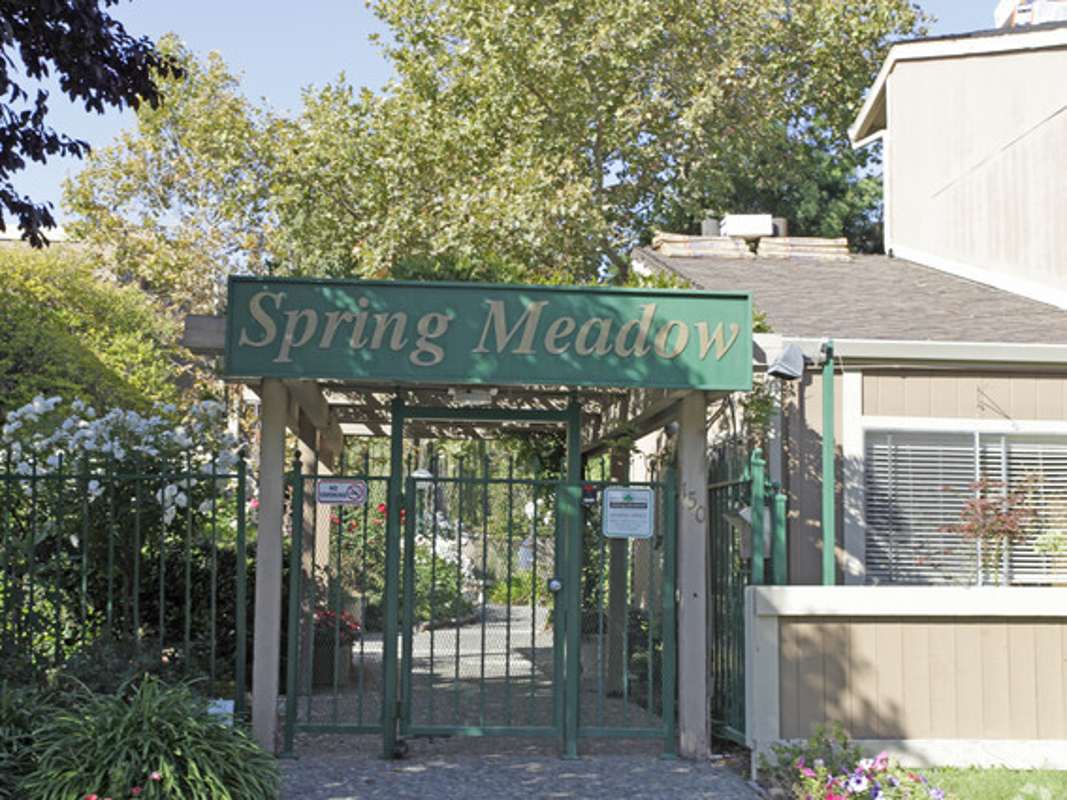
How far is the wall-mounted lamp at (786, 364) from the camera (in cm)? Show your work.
Edge pixels: (797, 344), (780, 379)
Physical size ≈ 24.6 cm
Apparent size = √((797 - 780)² + (379 - 344)²) = 39 px
Focal length ≈ 1210 px
Distance = focal length × physical size / apparent size = 1210 × 24.6 / 39 = 763.2 cm
